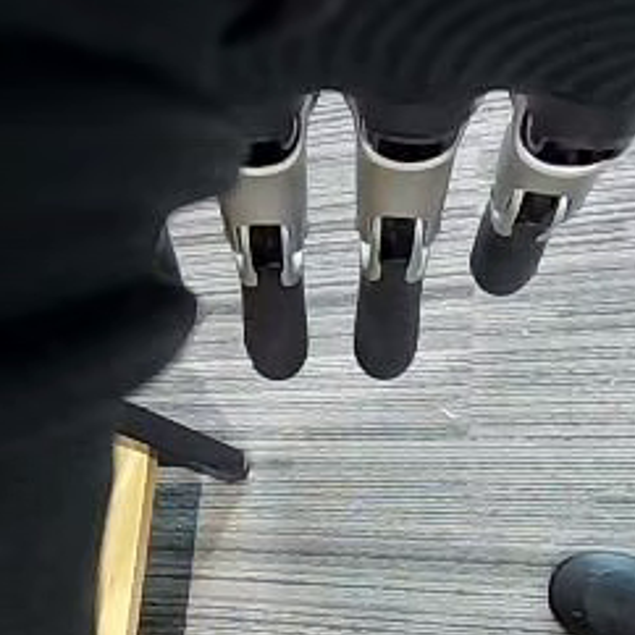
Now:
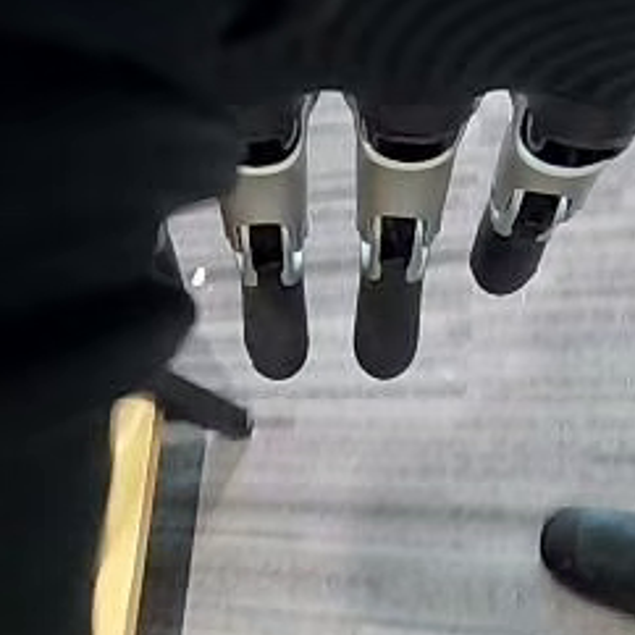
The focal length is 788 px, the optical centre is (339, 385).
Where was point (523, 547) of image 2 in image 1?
[530, 594]
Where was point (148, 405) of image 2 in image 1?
[141, 453]
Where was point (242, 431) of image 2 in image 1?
[239, 473]
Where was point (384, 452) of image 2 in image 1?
[383, 495]
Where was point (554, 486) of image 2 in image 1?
[561, 530]
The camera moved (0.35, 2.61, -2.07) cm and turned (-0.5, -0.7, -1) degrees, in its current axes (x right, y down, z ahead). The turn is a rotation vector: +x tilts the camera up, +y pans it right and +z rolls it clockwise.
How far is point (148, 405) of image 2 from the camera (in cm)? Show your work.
In image 1: (141, 453)
Lens distortion: small
Without the rotation = (141, 453) rotated by (0.5, 0.7, 1) degrees = (150, 443)
Shift in y = 443 - 405 = 38 px
Pixels from centre = 443 - 385 = 58 px
Depth = (focal length * move down - pixels from centre * move ahead) / shift = (788 * 2.61 - 58 * (-2.07)) / 38 = (2056.68 - (-120.06)) / 38 = 2176.74 / 38 = 57.3 cm
